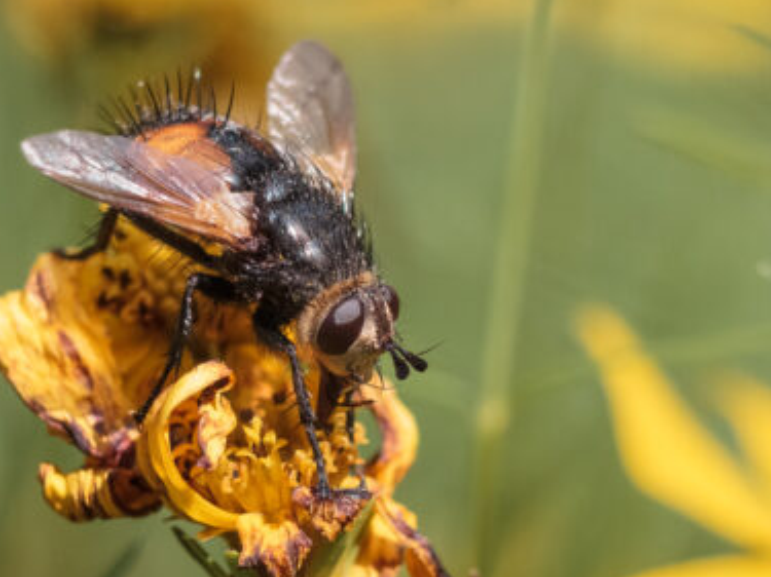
### What's the z-distance of the tachinid fly at 251,218 from the camera?
[a] 7.5 centimeters
[b] 13.8 centimeters
a

### Not the pixel distance, the real one: how far is the tachinid fly at 251,218 from the flower at 214,442?
1.0 centimeters

### Let me check the distance from pixel 249,487 to pixel 130,479.
0.4 centimeters

### How far away does the flower at 214,442 sit from the point where this was shot?
[a] 4.0 centimeters
[b] 2.4 centimeters
[c] 6.7 centimeters
[d] 11.4 centimeters
c

### How far back from the lens is pixel 249,487?
[a] 4.3 centimeters
[b] 6.9 centimeters
[c] 17.5 centimeters
[d] 11.0 centimeters
b

### Length of the straight line joining pixel 134,465 and pixel 763,528?
[a] 1.6 centimeters
[b] 3.9 centimeters
[c] 2.5 centimeters
b

### What depth does the camera see pixel 763,528 at?
[a] 4.8 centimeters
[b] 10.0 centimeters
[c] 2.3 centimeters
[d] 20.9 centimeters
b

### Please report the distance between the lens and pixel 134,465.
[a] 14.6 centimeters
[b] 7.0 centimeters
[c] 3.3 centimeters
b

